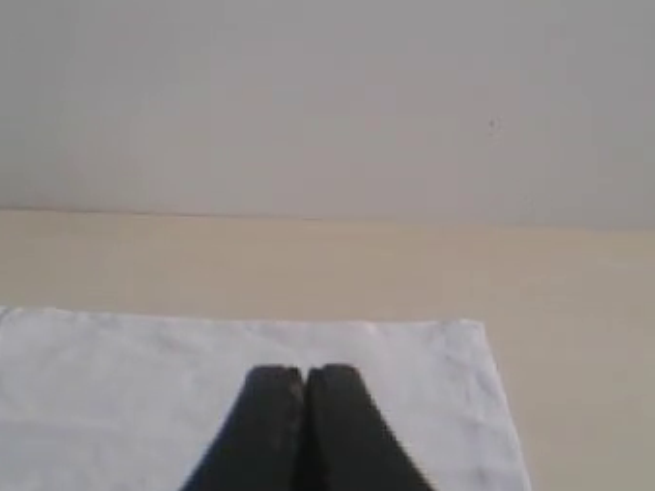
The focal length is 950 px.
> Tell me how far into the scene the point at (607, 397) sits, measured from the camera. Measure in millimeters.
519
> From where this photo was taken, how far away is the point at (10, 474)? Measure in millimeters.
445
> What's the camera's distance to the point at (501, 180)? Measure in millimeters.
688
